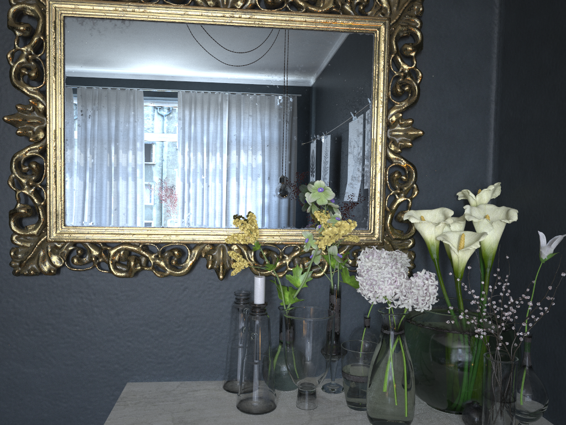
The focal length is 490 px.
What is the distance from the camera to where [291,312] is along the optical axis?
1.21 metres

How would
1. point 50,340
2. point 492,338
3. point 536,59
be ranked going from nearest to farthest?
point 492,338 → point 536,59 → point 50,340

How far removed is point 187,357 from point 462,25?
3.84 feet

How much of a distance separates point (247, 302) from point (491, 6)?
1.04 meters

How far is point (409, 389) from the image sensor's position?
3.42 feet

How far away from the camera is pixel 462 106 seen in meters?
1.35

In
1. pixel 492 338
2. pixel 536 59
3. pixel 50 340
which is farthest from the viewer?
pixel 50 340

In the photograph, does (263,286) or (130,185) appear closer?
(263,286)

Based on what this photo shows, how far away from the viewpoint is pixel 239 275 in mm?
1313

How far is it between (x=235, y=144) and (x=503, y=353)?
79 centimetres

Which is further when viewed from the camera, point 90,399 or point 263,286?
point 90,399

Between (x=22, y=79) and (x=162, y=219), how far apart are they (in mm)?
478

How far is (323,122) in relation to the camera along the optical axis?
1293 mm

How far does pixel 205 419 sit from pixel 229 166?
2.00 feet

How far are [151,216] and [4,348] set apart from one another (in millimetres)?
508

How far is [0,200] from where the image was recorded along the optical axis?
4.07 feet

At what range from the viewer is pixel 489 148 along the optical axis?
1.37m

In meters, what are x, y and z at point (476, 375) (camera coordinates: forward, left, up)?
(1.05, -0.41, -0.33)

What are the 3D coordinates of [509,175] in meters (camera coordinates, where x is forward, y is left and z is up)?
(1.29, -0.60, 0.12)

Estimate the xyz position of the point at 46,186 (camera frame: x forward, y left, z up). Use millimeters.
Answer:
(1217, 587, 83)

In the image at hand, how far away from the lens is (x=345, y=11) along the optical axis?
1287 mm

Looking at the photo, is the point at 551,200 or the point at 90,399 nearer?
the point at 551,200

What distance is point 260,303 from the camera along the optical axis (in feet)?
3.74
